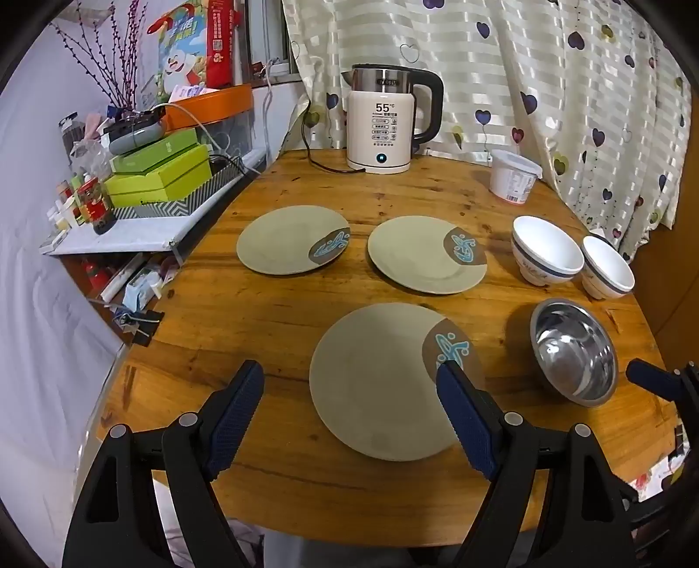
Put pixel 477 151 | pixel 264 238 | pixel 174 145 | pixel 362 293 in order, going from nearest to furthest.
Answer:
pixel 362 293, pixel 264 238, pixel 174 145, pixel 477 151

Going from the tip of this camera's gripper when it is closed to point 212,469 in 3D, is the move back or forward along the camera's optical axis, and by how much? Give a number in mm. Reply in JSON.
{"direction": "back", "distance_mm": 73}

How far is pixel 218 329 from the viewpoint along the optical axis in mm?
259

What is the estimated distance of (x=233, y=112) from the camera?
0.519 m

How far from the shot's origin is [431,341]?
24.0 centimetres

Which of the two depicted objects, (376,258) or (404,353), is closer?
(404,353)

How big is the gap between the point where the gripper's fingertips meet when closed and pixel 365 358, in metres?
0.104

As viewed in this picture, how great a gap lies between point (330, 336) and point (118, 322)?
0.930 m

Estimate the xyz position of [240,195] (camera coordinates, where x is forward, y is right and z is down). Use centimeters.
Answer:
(46.7, -20.8, -18.8)

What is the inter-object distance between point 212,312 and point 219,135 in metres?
0.528

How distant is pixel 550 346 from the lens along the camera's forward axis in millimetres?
229

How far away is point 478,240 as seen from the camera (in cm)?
36.2

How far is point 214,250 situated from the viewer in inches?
13.88

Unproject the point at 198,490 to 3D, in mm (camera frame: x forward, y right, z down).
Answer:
(44, -36, 47)

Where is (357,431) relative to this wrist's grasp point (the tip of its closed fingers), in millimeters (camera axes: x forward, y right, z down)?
(53, 8, 69)

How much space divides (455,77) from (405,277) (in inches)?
24.28

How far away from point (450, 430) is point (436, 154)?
2.205 ft

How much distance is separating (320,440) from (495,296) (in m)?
0.247

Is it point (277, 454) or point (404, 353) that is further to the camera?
point (404, 353)

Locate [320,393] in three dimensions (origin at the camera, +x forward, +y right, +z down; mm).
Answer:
(203, -21, 80)

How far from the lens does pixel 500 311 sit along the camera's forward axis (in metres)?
0.270

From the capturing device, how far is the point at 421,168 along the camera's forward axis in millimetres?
552

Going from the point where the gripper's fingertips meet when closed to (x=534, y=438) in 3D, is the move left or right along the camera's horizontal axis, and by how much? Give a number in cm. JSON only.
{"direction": "right", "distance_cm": 5.7}

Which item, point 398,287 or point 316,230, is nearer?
point 398,287

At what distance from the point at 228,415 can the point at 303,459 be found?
0.134 metres

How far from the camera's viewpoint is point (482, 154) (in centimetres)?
63.3

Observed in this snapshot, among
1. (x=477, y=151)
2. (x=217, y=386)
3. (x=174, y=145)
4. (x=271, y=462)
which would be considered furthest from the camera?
(x=477, y=151)
